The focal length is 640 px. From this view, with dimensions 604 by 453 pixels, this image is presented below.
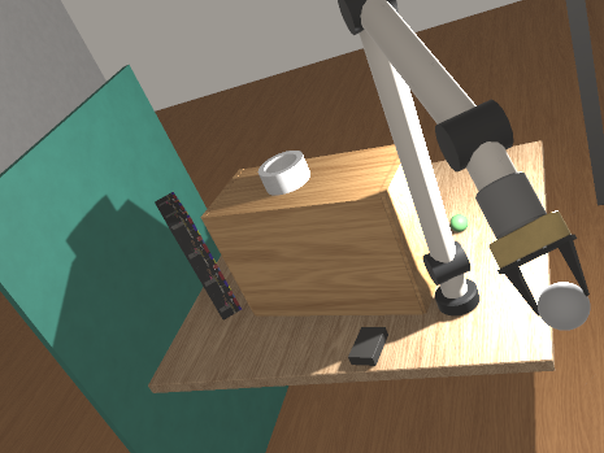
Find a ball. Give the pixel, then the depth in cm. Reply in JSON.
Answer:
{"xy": [564, 306], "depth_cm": 72.9}

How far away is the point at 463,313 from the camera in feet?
4.27

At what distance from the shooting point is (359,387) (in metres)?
2.39

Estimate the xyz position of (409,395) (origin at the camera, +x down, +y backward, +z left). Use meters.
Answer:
(0.603, -2.273, -0.385)

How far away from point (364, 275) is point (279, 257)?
19.4cm

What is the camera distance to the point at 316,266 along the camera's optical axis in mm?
1385

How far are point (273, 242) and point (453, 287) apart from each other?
1.279 feet

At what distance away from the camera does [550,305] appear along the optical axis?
0.74 metres

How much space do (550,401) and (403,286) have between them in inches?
40.19

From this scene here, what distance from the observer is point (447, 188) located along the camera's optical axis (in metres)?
1.73

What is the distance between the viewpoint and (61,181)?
161.5 cm

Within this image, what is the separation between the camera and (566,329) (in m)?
0.74

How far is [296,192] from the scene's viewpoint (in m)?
1.35

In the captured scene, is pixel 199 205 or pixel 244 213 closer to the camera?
pixel 244 213

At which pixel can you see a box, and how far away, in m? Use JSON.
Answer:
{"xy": [198, 255], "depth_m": 1.518}

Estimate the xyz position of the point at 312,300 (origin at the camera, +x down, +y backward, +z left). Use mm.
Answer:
(169, -1457, -24)

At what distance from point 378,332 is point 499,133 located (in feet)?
2.07

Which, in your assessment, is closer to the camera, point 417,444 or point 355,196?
point 355,196

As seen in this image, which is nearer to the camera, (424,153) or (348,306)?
(424,153)
